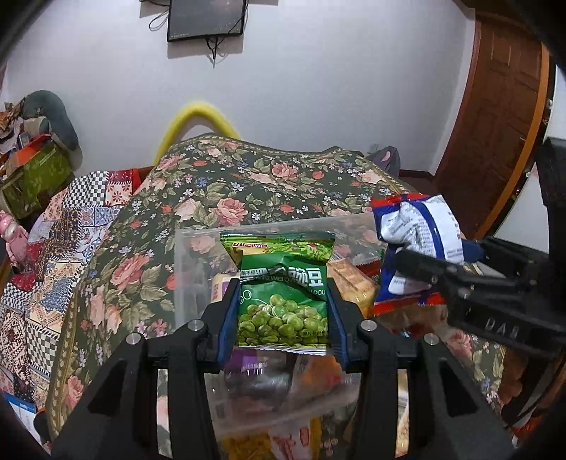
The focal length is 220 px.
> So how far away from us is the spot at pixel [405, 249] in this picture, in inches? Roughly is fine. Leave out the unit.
6
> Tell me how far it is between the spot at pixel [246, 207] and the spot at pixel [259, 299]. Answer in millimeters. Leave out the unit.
246
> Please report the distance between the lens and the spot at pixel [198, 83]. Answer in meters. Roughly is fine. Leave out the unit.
0.94
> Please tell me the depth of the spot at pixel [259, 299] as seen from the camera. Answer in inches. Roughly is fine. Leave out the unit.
4
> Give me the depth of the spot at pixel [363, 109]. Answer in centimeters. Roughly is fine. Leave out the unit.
127
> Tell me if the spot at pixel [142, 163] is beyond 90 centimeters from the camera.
yes
